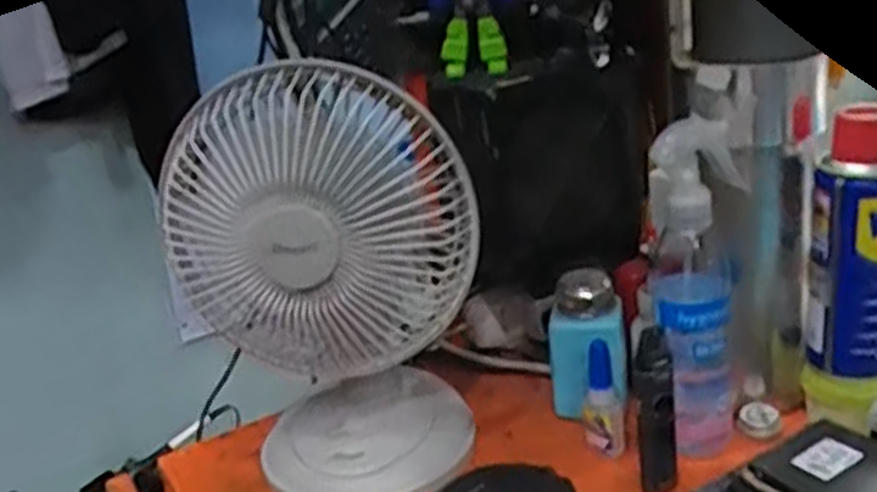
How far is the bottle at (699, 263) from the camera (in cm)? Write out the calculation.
Edge pixels: (701, 67), (701, 458)
Physical size ≈ 24.8 cm
Apparent size = 458 − 67 = 391 px
Focal length ≈ 870 px
Depth = focal length × physical size / apparent size = 870 × 24.8 / 391 = 55.2 cm
